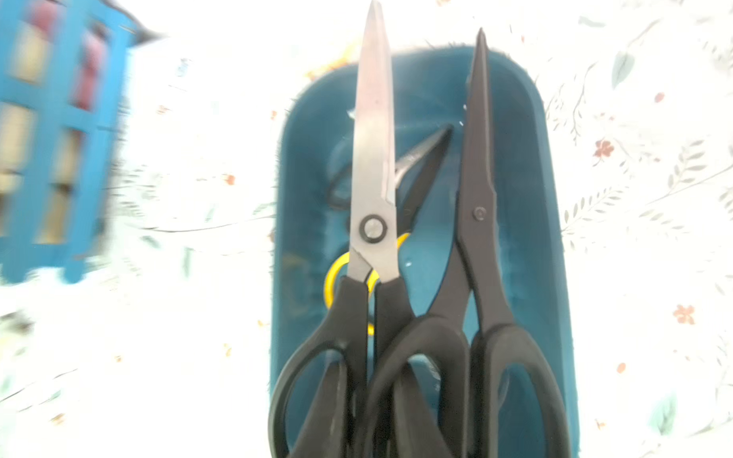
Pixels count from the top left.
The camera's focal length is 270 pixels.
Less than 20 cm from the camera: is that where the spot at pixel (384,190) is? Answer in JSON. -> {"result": true}
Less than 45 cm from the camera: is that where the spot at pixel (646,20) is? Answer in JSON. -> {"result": true}
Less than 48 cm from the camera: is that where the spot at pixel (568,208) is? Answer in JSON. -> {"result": true}
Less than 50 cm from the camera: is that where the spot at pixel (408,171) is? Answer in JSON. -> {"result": true}
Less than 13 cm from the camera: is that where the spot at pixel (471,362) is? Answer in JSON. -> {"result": true}
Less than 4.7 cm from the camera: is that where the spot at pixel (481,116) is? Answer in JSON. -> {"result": false}
